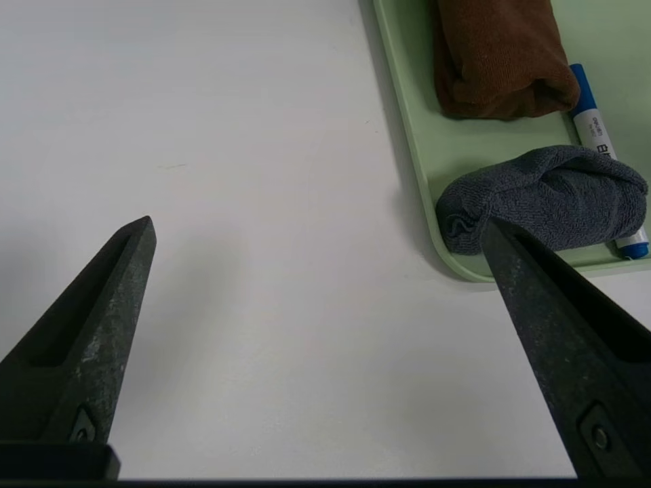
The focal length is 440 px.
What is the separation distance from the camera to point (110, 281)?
3.51 inches

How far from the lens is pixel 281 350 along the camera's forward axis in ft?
0.79

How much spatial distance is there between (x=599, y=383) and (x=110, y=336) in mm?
91

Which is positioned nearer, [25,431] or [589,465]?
[25,431]

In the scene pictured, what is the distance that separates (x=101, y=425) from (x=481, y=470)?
23.4 centimetres

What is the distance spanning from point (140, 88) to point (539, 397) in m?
0.31

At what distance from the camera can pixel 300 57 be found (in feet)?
0.98

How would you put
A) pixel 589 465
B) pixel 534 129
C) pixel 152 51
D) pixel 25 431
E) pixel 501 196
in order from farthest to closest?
pixel 534 129
pixel 152 51
pixel 501 196
pixel 589 465
pixel 25 431

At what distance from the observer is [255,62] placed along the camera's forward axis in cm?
28.8

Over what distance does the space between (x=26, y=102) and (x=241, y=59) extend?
13.5 cm

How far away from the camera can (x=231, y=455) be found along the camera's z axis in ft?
0.72

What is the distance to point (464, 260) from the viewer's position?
0.28m

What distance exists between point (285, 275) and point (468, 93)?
165 millimetres

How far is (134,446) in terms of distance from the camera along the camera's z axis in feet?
0.69

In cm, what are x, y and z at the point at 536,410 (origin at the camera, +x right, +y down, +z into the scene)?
(12.3, 9.8, 27.1)

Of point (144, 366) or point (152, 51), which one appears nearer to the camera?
point (144, 366)

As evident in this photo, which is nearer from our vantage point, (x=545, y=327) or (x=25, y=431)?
(x=25, y=431)

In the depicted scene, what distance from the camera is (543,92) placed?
0.30 metres

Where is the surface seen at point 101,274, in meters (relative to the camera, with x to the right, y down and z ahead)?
(-0.049, 0.007, 0.092)

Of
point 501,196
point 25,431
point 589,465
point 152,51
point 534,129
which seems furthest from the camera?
point 534,129

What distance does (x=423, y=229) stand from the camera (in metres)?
0.28

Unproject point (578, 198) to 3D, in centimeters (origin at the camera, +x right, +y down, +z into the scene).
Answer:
(14.0, -2.6, 26.0)

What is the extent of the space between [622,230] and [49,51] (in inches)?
14.44
